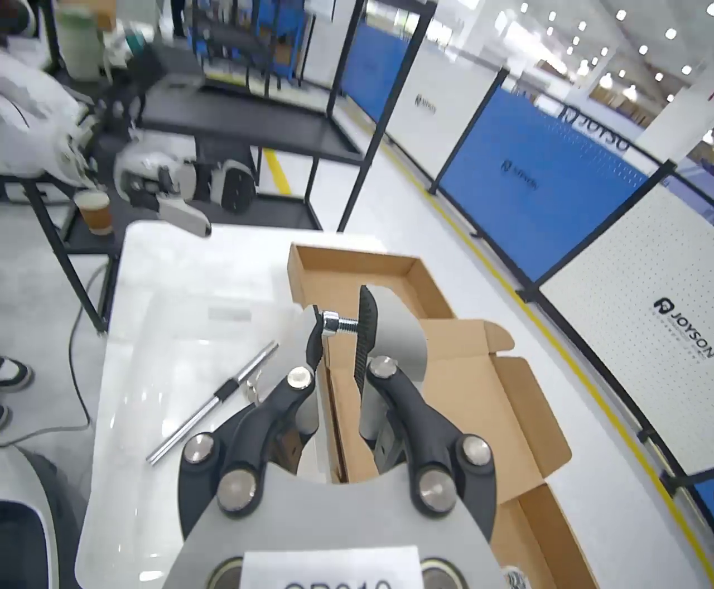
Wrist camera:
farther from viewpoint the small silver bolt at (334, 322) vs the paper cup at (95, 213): the paper cup
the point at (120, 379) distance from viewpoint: 33.2cm
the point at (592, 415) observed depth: 138.1cm
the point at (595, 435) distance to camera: 129.3cm
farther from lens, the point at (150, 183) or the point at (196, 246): the point at (196, 246)
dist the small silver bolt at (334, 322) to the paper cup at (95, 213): 81.2cm
